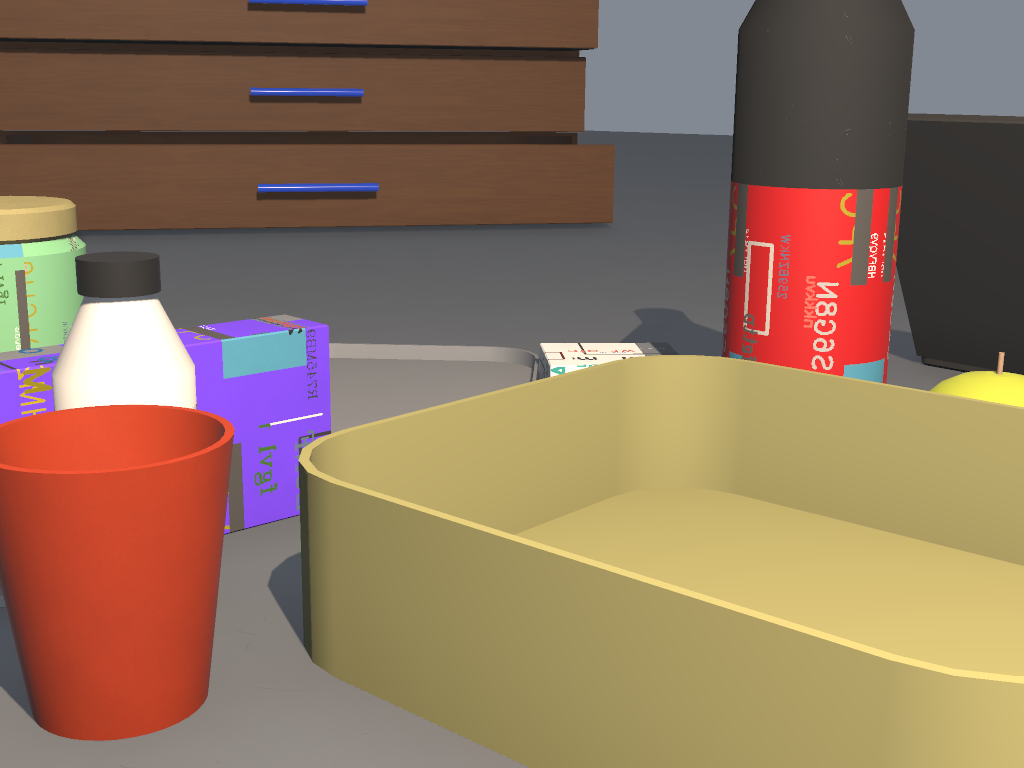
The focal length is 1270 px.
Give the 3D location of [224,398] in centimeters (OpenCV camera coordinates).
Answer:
(-13.0, 0.7, 57.5)

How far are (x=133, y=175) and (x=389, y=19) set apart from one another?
1.374 feet

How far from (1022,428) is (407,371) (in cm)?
46.9

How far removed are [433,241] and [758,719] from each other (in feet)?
4.51

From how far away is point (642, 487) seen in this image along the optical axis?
25.62 inches

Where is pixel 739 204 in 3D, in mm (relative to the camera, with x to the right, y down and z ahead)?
(118, -93, 662)

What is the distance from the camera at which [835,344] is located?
648 millimetres

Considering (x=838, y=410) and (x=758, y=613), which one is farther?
(x=838, y=410)

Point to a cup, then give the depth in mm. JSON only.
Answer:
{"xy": [113, 562], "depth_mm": 384}

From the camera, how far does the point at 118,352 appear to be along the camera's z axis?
1.511 feet

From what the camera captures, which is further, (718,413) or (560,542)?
(718,413)

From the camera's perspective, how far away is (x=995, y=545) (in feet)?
1.84

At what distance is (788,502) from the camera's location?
62.6 centimetres

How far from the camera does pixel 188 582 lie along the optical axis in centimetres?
40.3

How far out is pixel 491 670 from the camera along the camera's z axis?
1.299ft

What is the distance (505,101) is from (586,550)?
4.696 ft

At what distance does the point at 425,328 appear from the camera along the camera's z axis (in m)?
1.08

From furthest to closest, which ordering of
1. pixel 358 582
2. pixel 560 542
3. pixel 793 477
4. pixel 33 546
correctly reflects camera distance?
1. pixel 793 477
2. pixel 560 542
3. pixel 358 582
4. pixel 33 546
